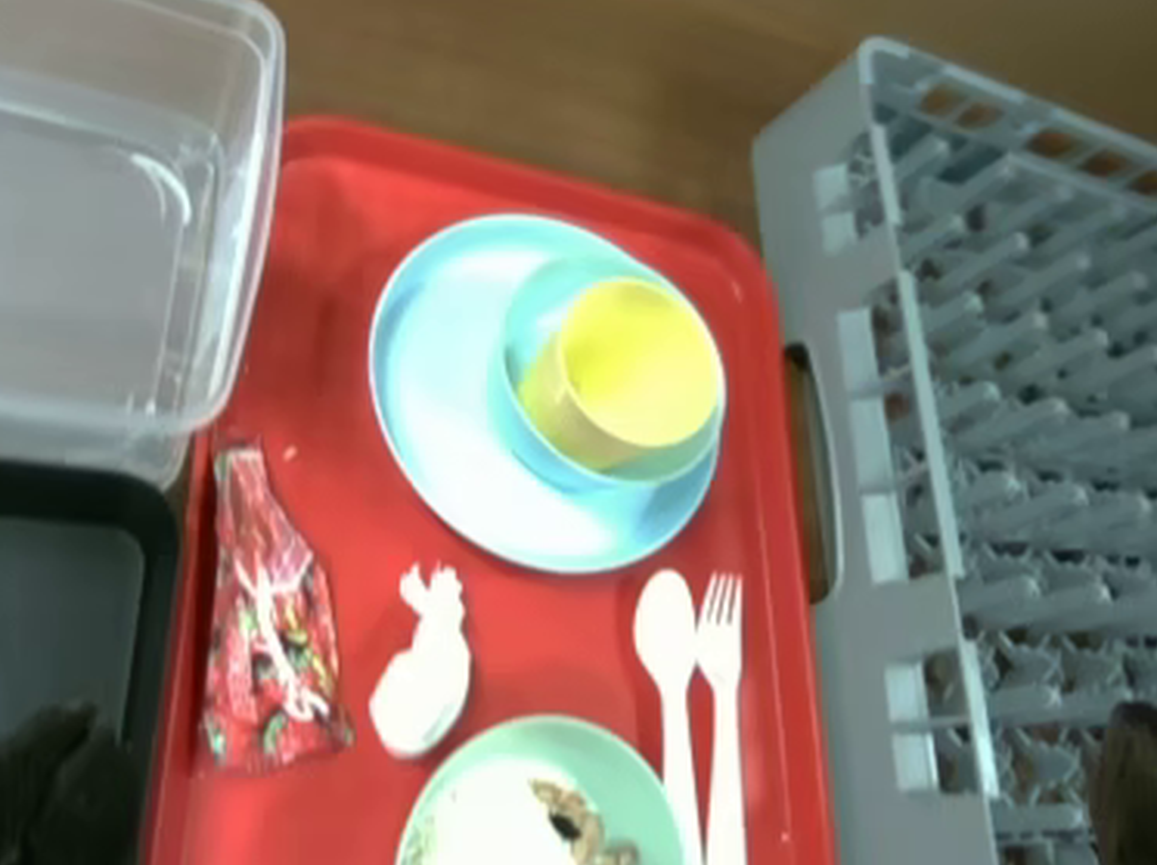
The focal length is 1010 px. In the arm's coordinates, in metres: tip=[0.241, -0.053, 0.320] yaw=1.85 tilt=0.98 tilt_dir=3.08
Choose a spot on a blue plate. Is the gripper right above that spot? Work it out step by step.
Blue plate: at (544, 528)
Going straight down, the gripper lands at: (205, 840)
Gap right in the picture ~ 0.127 m
Gap up in the picture ~ 0.137 m
Picture right, in the arm's axes = (cos(yaw), sin(yaw)) = (cos(1.85), sin(1.85)) = (-0.276, 0.961)
Picture up, in the arm's axes = (-sin(yaw), cos(yaw)) = (-0.961, -0.276)
Move = gap right * picture right + gap up * picture up = 0.127 * (-0.276, 0.961) + 0.137 * (-0.961, -0.276) = (-0.167, 0.084) m
New position = tip + move = (0.241, -0.053) + (-0.167, 0.084) = (0.074, 0.031) m
Length of the move = sqrt((-0.167)**2 + 0.084**2) = 0.187 m
Lined up (within 0.02 m)? 0.187 >= 0.02, so no
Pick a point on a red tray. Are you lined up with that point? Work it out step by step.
Red tray: at (283, 838)
Going straight down, the gripper lands at: (205, 840)
Gap right in the picture ~ 0.027 m
Gap up in the picture ~ 0.001 m
Picture right, in the arm's axes = (cos(yaw), sin(yaw)) = (cos(1.85), sin(1.85)) = (-0.276, 0.961)
Picture up, in the arm's axes = (-sin(yaw), cos(yaw)) = (-0.961, -0.276)
Move = gap right * picture right + gap up * picture up = 0.027 * (-0.276, 0.961) + 0.001 * (-0.961, -0.276) = (-0.008, 0.026) m
New position = tip + move = (0.241, -0.053) + (-0.008, 0.026) = (0.233, -0.027) m
Length of the move = sqrt((-0.008)**2 + 0.026**2) = 0.027 m
Lined up (within 0.02 m)? 0.027 >= 0.02, so no
